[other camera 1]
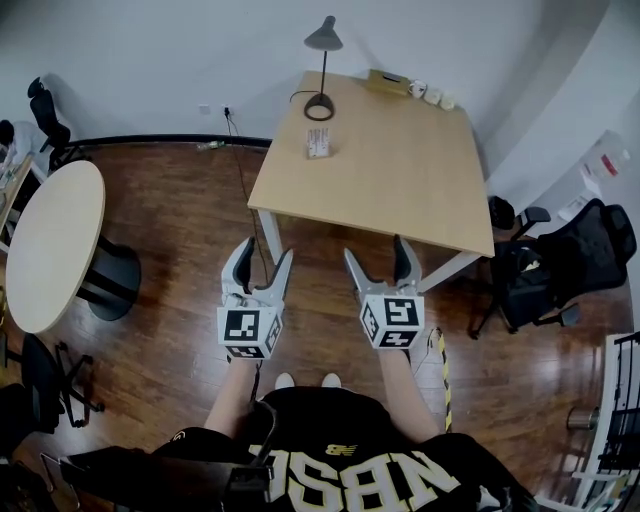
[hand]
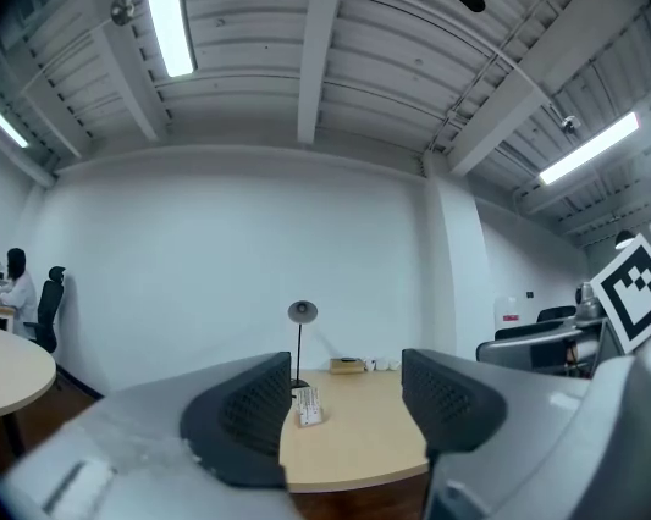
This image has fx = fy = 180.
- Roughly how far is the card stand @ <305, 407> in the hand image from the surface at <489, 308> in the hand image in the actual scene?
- 1.70 m.
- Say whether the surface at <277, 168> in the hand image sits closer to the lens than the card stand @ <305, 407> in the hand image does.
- Nope.
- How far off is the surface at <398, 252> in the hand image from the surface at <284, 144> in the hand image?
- 1.51 m.
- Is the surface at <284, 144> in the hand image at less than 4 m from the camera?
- Yep.
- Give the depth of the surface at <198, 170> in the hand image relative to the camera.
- 1.55 m.
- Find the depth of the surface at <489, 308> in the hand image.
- 1.27 m.
